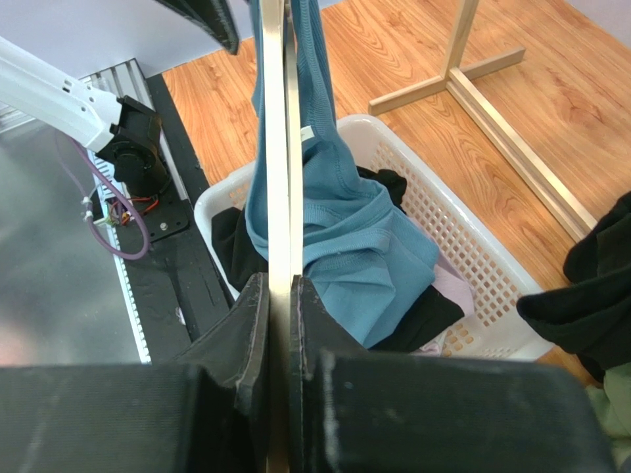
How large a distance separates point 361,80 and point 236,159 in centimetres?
25.7

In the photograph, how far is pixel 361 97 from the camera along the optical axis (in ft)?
2.33

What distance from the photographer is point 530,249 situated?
57.2cm

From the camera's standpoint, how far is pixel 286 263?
0.413 feet

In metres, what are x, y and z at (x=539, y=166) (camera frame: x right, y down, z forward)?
(0.296, -0.093, 0.588)

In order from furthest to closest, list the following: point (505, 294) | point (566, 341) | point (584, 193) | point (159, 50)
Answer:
point (159, 50) → point (584, 193) → point (505, 294) → point (566, 341)

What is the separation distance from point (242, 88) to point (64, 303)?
0.45m

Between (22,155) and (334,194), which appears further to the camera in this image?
(22,155)

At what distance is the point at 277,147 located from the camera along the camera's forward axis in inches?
5.08

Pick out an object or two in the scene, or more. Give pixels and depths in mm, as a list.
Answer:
- basket [476, 236]: 473 mm
- bar [282, 148]: 129 mm

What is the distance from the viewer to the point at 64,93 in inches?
17.94

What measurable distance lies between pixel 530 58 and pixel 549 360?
0.50 m

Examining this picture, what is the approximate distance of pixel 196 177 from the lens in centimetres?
65.4

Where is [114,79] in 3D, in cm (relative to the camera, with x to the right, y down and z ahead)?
(-38.0, -29.6, 76.3)

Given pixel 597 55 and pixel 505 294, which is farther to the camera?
pixel 597 55

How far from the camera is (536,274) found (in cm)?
55.5

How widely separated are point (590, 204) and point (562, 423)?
66.9 cm

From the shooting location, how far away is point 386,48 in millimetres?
760
